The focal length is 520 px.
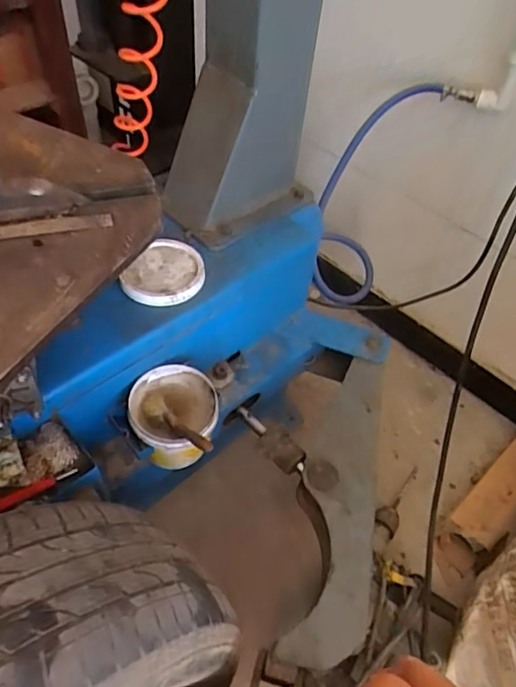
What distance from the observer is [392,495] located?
44.52 inches

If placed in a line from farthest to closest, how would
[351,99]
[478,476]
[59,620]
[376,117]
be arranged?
[351,99] → [478,476] → [376,117] → [59,620]

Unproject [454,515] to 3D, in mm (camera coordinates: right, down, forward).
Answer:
(410, 360, 1088)

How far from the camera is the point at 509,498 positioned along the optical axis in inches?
43.71

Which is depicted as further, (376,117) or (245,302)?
(376,117)

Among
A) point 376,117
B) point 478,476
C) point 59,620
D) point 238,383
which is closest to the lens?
point 59,620

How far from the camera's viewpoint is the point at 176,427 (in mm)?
703

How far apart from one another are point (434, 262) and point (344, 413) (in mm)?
516

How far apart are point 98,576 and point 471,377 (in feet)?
3.51

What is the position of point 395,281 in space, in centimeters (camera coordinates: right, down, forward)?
(33.4, -15.1, 127.0)

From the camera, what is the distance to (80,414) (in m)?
0.69

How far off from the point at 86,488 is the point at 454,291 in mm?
871

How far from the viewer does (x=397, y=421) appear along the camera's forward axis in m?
1.27

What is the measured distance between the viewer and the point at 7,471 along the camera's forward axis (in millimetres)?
615

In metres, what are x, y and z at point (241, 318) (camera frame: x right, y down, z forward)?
(-0.027, -0.040, 0.850)

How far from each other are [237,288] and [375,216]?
47.5cm

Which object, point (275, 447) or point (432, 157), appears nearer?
point (275, 447)

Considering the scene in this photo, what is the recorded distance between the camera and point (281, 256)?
85.7 cm

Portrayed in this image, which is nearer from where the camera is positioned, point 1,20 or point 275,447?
point 275,447

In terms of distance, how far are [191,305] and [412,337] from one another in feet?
2.53

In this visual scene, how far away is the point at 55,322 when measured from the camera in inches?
18.61

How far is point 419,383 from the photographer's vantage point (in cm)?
134.0

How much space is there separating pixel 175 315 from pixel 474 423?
875mm
